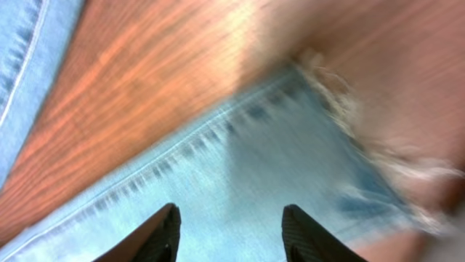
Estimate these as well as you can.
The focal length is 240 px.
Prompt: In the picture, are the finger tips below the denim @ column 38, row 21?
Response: yes

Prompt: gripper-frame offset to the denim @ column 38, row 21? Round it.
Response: left 13 cm; up 7 cm; forward 9 cm

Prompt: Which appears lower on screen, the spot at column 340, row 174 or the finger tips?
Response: the finger tips

